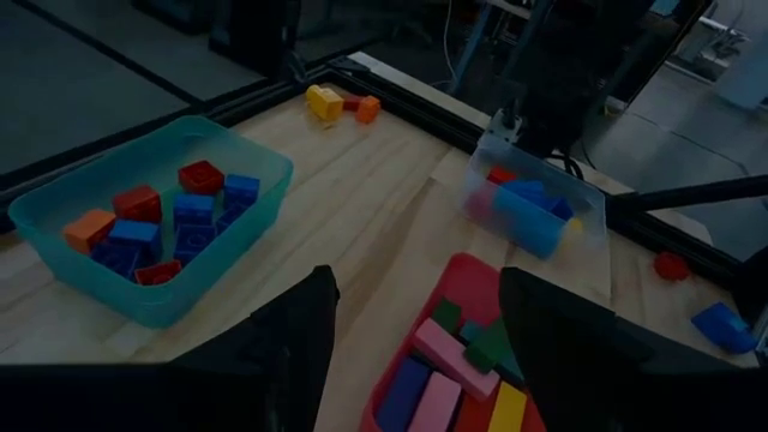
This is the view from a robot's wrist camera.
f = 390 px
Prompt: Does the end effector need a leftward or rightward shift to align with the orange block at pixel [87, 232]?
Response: Left

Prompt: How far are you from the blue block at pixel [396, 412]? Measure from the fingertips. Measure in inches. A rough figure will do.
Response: 8 inches

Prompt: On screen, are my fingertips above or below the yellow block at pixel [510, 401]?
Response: Above

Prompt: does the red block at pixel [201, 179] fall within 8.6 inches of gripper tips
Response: No

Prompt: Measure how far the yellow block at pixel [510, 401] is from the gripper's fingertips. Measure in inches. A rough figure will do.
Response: 10 inches

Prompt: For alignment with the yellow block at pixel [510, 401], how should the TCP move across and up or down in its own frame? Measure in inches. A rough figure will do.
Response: 4 inches to the right, 8 inches down

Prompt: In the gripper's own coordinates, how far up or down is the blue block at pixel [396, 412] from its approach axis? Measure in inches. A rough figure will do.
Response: 7 inches down

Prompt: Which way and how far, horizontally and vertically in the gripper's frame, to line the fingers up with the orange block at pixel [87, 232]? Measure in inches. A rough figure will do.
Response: 10 inches to the left, 2 inches down

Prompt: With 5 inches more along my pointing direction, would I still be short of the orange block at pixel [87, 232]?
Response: Yes

